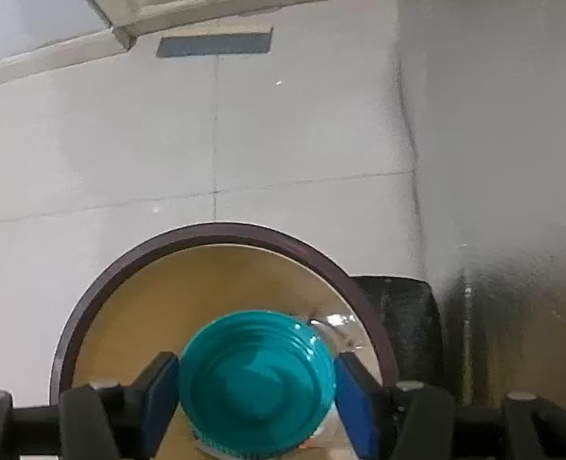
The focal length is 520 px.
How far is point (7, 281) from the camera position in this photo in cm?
97.2

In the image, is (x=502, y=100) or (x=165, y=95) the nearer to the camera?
(x=502, y=100)

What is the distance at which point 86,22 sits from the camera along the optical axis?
0.991m

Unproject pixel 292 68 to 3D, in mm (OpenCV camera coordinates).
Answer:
(19, -312, 968)

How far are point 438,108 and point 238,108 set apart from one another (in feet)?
1.774

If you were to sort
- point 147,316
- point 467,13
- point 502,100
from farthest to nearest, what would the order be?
point 147,316 → point 467,13 → point 502,100

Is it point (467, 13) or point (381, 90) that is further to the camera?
point (381, 90)

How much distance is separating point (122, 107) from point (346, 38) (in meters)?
0.482

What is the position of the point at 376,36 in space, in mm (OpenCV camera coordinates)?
(185, -378, 950)

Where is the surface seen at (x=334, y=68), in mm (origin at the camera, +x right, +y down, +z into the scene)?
(99, -307, 949)

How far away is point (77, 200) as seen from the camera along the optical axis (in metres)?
0.988

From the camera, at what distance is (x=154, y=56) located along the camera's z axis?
1.049m

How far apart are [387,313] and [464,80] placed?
291 millimetres

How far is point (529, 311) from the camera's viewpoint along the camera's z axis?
22.9 cm

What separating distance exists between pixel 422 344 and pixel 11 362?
80.8cm

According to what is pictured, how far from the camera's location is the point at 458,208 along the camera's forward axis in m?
0.437

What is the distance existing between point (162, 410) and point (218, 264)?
27.5 cm

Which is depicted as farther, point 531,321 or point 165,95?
point 165,95

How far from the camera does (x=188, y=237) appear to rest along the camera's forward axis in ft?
1.155

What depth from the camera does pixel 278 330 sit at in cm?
14.7

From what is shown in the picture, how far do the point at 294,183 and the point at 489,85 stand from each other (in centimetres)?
63.2

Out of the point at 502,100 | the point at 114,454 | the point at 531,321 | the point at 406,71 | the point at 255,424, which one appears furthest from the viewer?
the point at 406,71

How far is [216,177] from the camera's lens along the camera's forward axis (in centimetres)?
93.6
